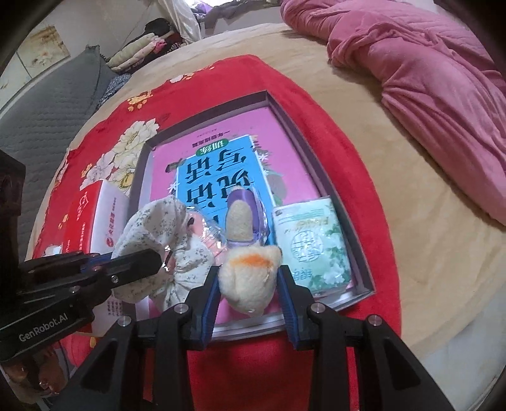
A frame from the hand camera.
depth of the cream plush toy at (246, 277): 4.2 in
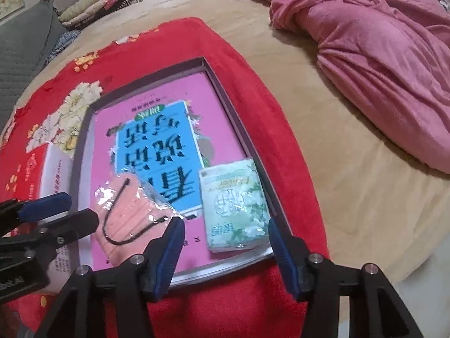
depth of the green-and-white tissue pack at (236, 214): 6.0 in
